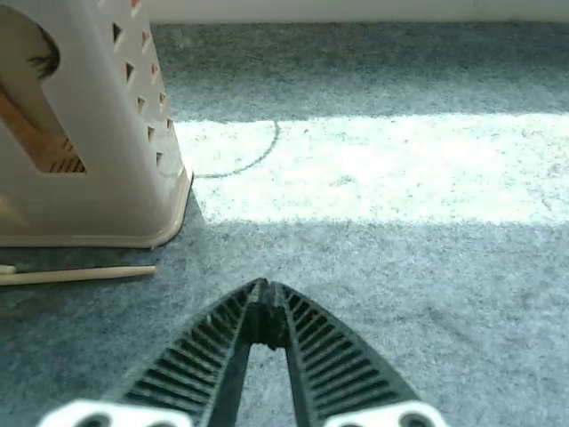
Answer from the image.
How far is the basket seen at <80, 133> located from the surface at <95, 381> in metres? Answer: 0.107
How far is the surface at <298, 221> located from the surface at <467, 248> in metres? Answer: 0.097
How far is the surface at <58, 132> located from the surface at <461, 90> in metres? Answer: 0.290
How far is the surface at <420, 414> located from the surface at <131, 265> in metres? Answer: 0.181
